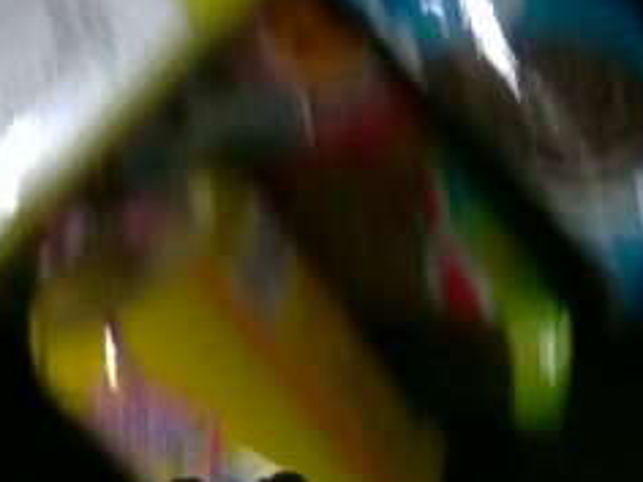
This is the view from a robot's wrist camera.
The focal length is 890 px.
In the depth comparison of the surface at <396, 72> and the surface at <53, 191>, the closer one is the surface at <53, 191>.
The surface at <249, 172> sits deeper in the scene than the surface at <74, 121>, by 55 millimeters.
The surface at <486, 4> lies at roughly 168 millimeters from the camera.
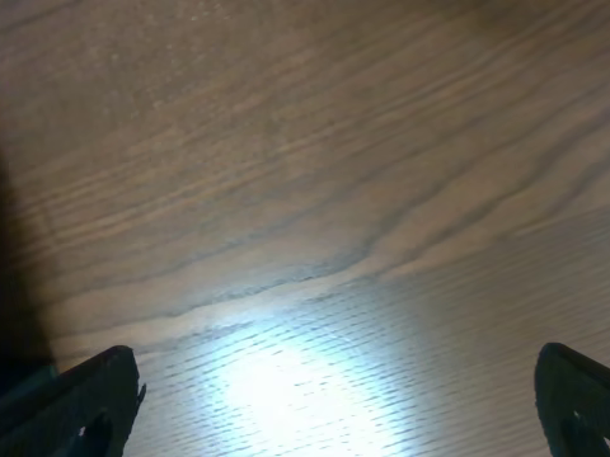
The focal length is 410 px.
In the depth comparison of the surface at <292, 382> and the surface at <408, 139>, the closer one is the surface at <408, 139>.
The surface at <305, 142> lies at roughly 221 millimeters from the camera.
